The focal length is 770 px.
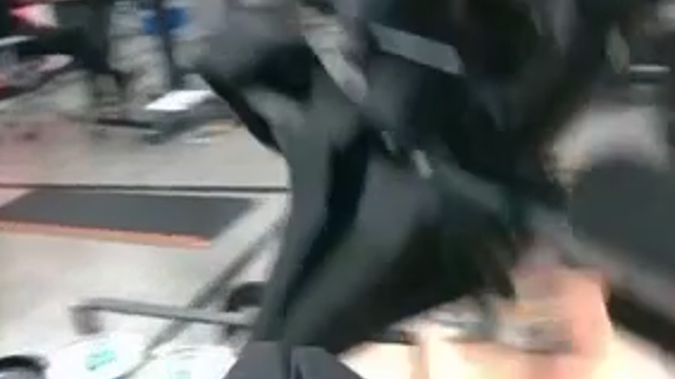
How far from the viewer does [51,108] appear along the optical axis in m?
5.358

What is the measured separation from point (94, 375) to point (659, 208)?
272 mm

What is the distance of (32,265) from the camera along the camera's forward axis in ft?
9.758

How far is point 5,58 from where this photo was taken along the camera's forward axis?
4460 millimetres

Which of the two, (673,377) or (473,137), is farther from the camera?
(673,377)

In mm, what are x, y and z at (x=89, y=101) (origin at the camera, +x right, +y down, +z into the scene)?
(-1576, -564, 4774)

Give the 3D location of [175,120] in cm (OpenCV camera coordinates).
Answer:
(-93.4, -39.5, 437.1)

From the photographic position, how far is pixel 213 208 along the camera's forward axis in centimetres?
329.9

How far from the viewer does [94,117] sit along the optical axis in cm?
483.5

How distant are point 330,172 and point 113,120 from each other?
15.143 ft

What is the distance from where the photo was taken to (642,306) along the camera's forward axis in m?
0.200

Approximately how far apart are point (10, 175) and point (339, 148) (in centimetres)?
432.5

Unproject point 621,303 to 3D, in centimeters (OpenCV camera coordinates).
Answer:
(7.1, 3.0, 20.9)

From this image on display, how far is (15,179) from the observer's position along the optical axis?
13.249 ft

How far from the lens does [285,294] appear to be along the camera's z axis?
0.223 m

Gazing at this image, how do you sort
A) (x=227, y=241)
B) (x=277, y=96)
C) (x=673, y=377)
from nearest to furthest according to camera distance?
1. (x=277, y=96)
2. (x=673, y=377)
3. (x=227, y=241)

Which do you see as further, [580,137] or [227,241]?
[227,241]

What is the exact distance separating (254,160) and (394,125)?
3.591 metres

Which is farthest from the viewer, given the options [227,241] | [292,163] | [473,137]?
[227,241]

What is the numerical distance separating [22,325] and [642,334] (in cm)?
263.1

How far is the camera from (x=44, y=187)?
3.887 meters

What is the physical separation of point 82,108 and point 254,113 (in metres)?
5.094
